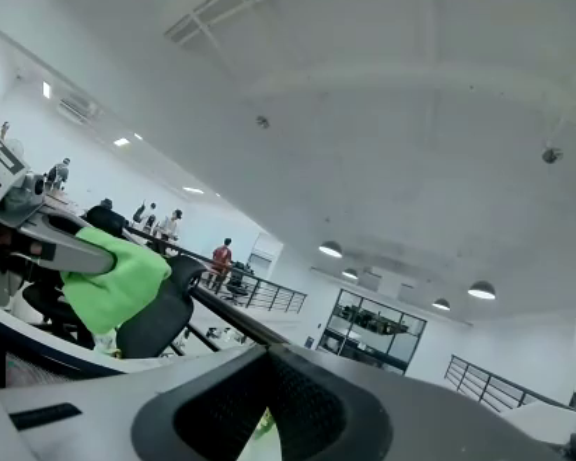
- What depth does the camera see point (x=173, y=58) at (meters)?
- 2.17 m
- Depth of point (x=269, y=177) from the viewer (meters)?
- 4.26 m
- For this photo, is point (x=105, y=308) or point (x=191, y=69) closer to the camera?
- point (x=105, y=308)
- Looking at this photo, would you say point (x=152, y=269) is nearer to the camera than point (x=398, y=163)? Write 1 for yes and 0 for no.
- 1
- Judging from the image, how far is point (x=152, y=269) from point (x=451, y=170) (meters)?
- 3.57 m
- Is point (x=451, y=170) nearer than 1 m to the camera or not? Write 1 for yes and 0 for no.
- 0
